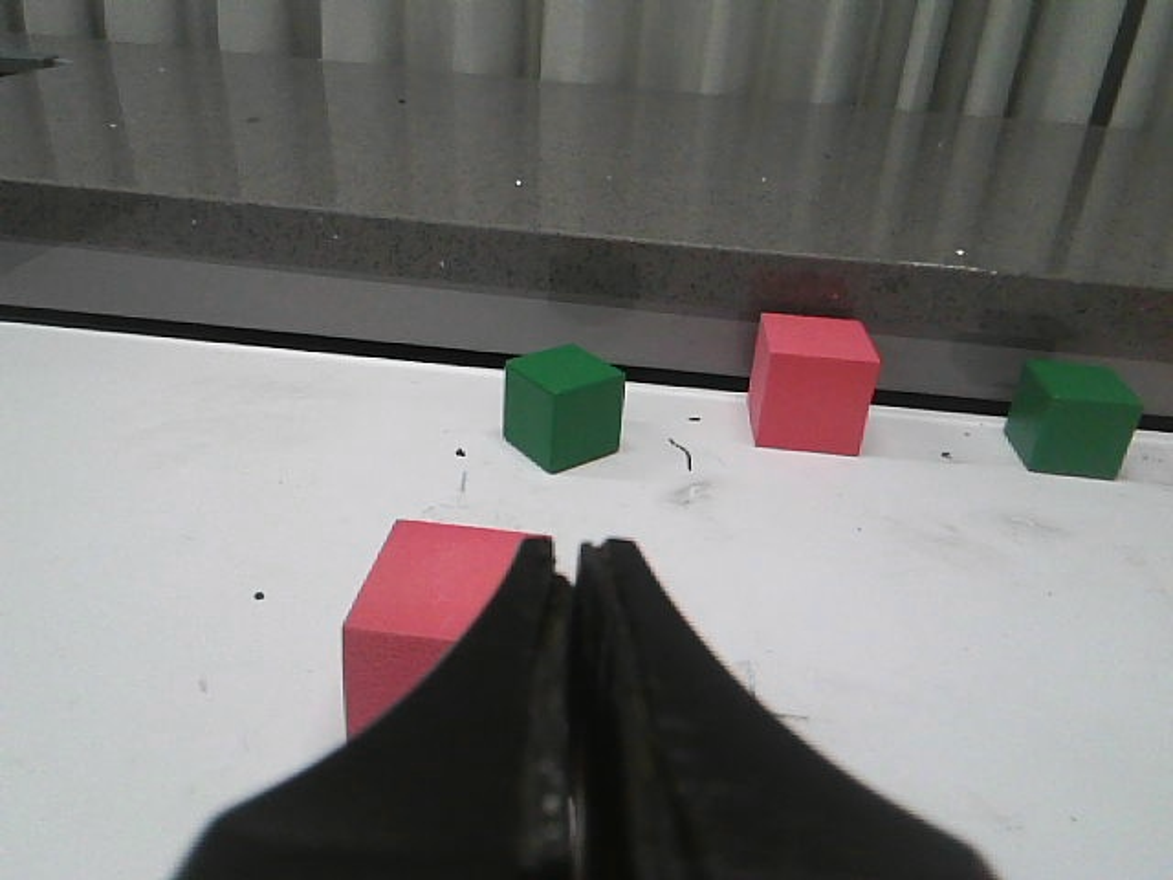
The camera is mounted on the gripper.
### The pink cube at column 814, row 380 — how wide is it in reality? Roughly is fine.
approx. 0.07 m

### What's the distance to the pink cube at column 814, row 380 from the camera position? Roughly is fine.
approx. 0.50 m

